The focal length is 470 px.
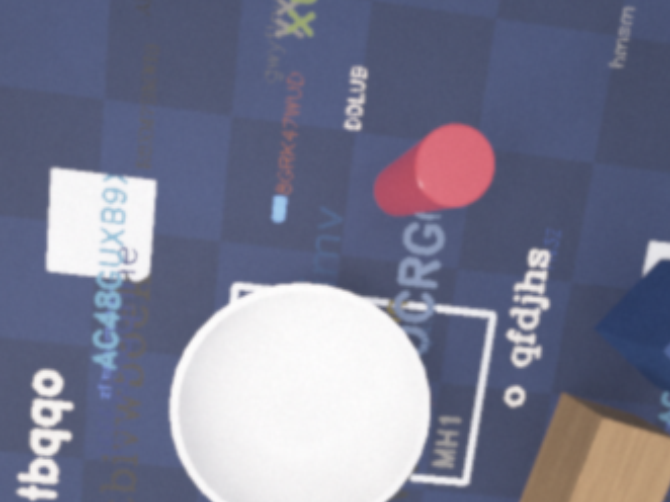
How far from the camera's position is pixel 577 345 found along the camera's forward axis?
24.6cm

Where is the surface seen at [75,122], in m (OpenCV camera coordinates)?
(-0.122, -0.059, 0.225)

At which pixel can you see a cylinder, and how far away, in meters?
[438,173], 0.151 meters

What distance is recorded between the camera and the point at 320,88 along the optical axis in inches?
9.14

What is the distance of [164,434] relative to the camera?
9.15 inches

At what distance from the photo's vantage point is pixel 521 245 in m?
0.24

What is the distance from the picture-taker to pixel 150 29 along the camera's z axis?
22.6 centimetres

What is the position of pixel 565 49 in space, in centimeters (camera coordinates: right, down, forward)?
(10.9, -9.4, 24.0)

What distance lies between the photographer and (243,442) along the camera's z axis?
0.749 feet

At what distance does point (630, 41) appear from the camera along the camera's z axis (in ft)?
0.79

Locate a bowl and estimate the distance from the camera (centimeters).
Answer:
(300, 407), 23.3 centimeters

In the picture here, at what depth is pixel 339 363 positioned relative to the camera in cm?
23.3
